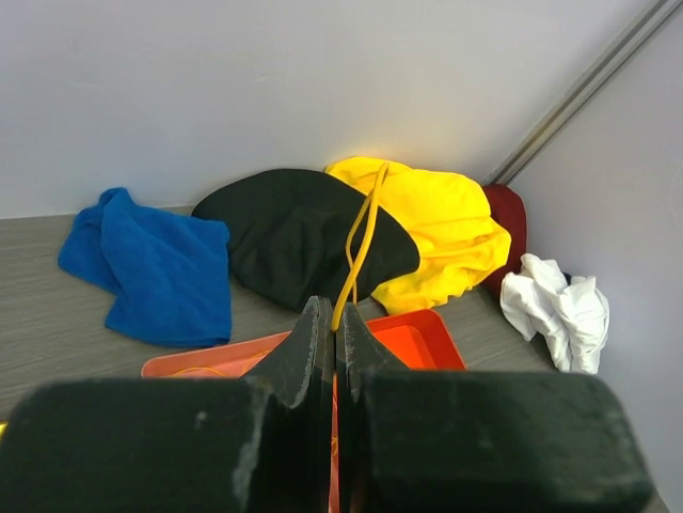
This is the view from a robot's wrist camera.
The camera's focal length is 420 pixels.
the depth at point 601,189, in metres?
0.669 m
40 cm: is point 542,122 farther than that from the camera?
Yes
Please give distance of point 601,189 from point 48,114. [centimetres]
75.1 cm
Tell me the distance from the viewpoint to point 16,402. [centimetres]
39.7 cm
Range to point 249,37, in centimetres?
40.8 cm
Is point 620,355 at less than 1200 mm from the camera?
Yes
